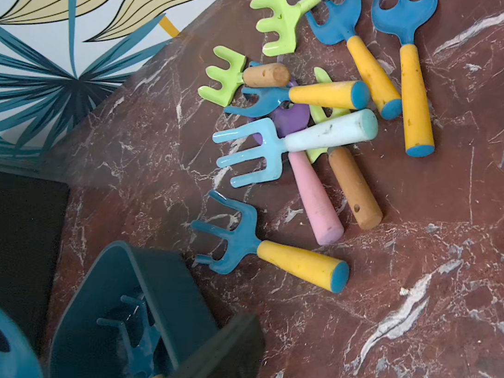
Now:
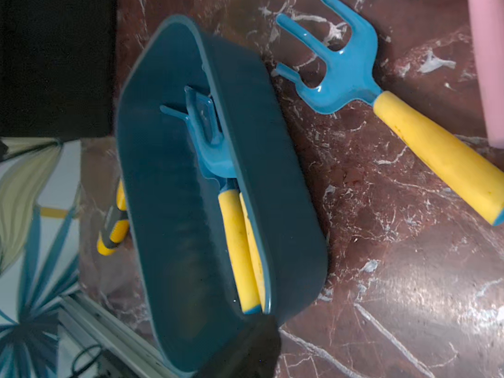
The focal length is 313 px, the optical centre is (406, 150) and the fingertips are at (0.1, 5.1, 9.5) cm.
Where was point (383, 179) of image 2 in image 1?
[276, 303]
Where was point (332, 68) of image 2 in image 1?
[231, 242]
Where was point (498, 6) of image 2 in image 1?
[308, 173]
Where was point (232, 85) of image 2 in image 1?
[159, 280]
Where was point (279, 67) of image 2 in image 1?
[198, 258]
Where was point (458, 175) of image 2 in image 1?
[307, 269]
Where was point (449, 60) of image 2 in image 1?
[299, 209]
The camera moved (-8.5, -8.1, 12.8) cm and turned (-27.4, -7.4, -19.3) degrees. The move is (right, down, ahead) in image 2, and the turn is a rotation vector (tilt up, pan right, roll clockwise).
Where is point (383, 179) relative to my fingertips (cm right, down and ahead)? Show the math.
In image 1: (276, 303)
Lens distortion: small, but non-square pixels can throw off triangulation
Estimated depth: about 22.6 cm
Right of the camera: about -1.7 cm
Down from the camera: about 1.9 cm
From the fingertips = (right, down, depth) - fingertips = (-1.7, 1.9, 22.6) - (0.1, 5.1, 9.5) = (-1.8, -3.2, 13.1) cm
Between the fingers? no
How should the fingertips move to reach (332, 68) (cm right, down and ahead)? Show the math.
In image 1: (231, 242)
Lens distortion: small
With the camera's turn undone = (231, 242) rotated by (27.4, 7.4, 19.3) degrees = (284, 37)
Parallax in x = 284 - 332 = -48 px
Pixels from centre = 284 - 406 = -122 px
Depth = (focal length * move right - pixels from centre * move ahead) / parallax = (313 * (-8.5) - (-122) * 12.8) / (-48) = (-2660.5 - (-1561.6)) / (-48) = -1098.9 / (-48) = 22.9 cm
Right of the camera: about -5.4 cm
Down from the camera: about -5.6 cm
From the fingertips = (right, down, depth) - fingertips = (-5.4, -5.6, 22.9) - (0.1, 5.1, 9.5) = (-5.5, -10.7, 13.4) cm
Between the fingers? no
